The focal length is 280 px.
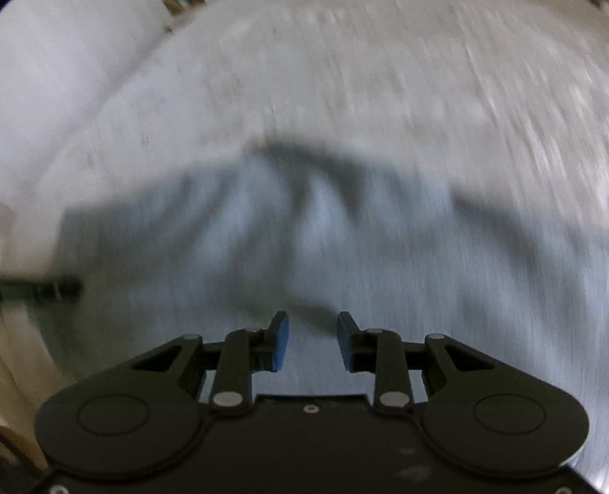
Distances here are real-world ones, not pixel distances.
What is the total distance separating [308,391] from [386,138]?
0.20m

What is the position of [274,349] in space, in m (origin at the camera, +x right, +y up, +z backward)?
(-0.014, -0.034, -0.098)

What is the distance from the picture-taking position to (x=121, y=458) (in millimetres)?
32

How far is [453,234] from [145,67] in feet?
2.27

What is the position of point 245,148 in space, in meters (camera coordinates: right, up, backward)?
(-0.065, 0.101, -0.254)

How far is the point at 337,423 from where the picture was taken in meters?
0.05

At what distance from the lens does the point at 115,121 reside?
357 millimetres

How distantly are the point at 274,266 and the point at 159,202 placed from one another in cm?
14.9

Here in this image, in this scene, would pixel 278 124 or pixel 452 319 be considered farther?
pixel 278 124

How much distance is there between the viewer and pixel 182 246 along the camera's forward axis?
0.22 meters

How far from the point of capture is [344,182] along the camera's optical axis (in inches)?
8.36

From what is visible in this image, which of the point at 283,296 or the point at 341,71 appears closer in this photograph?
the point at 283,296

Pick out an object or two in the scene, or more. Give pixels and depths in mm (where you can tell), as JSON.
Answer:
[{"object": "dark bar", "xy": [42, 289]}, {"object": "pants", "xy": [305, 243], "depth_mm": 197}]

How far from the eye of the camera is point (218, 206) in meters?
0.23

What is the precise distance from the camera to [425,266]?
173 mm

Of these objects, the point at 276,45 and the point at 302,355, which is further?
the point at 276,45

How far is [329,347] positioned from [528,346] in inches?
5.09

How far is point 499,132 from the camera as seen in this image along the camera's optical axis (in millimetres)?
205
